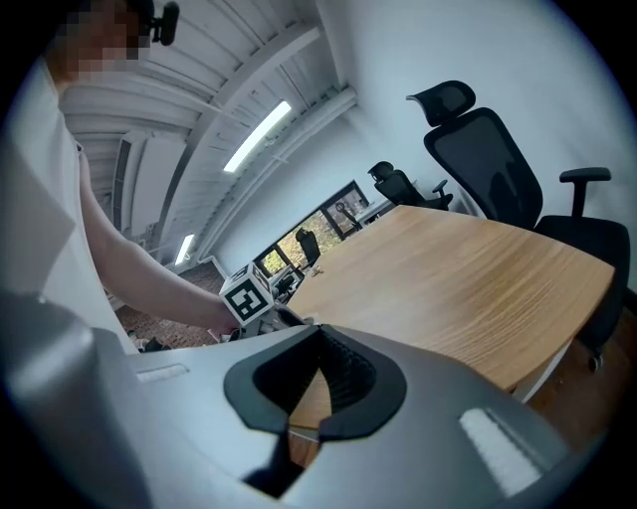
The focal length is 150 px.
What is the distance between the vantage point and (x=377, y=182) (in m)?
1.48

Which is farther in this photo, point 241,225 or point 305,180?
point 241,225

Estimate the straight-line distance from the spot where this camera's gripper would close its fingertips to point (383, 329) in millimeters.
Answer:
204

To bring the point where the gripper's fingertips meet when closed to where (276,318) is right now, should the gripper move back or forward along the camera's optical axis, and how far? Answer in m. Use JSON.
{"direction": "forward", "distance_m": 0.153}

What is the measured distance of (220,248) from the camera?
155.63 inches

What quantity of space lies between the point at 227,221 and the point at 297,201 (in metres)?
1.64

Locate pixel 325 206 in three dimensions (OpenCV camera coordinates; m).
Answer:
(0.097, -1.039, 3.237)

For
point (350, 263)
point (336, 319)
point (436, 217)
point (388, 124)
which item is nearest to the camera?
point (336, 319)

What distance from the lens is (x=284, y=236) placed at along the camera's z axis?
360.1 centimetres

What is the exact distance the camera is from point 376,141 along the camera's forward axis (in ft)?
6.93

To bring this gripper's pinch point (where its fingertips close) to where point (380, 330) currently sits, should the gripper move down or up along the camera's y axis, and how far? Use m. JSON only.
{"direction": "down", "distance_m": 0.090}

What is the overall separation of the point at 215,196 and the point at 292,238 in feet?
6.64

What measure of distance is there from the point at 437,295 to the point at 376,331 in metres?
0.13

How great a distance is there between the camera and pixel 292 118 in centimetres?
221.5

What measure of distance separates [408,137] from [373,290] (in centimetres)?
200.9

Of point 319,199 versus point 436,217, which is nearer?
point 436,217

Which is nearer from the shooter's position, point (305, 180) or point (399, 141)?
point (399, 141)

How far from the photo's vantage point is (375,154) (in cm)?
246.6

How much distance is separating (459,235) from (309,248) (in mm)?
1979

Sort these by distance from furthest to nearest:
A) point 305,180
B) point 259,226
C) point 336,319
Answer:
point 259,226
point 305,180
point 336,319

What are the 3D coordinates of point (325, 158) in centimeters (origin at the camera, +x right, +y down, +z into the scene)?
(8.7, -189.4, 271.7)

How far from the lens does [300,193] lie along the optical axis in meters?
3.11

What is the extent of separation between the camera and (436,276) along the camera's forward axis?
0.864 ft

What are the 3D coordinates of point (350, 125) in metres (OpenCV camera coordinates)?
(0.554, -2.418, 2.323)

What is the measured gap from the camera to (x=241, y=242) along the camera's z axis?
380.0 cm

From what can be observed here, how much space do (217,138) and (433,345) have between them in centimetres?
280.9

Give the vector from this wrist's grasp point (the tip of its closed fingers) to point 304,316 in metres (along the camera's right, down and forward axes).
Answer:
(-0.053, 0.166, 0.386)
